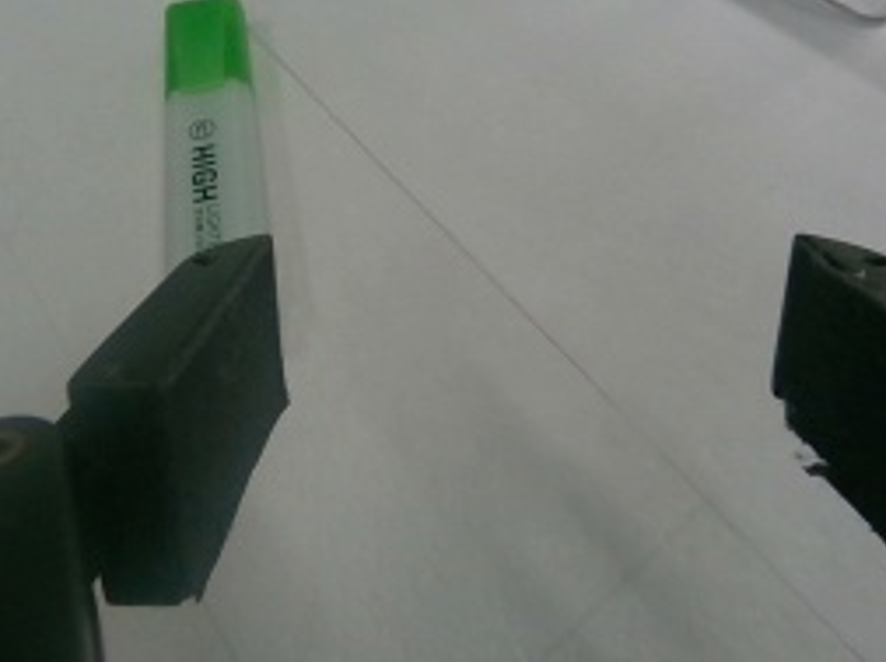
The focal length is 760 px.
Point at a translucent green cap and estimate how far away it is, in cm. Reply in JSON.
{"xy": [201, 22], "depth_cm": 22.4}
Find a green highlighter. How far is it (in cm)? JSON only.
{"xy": [211, 138], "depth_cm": 19.9}
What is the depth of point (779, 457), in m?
0.162
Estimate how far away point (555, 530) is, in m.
0.156
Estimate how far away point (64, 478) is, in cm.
6.2
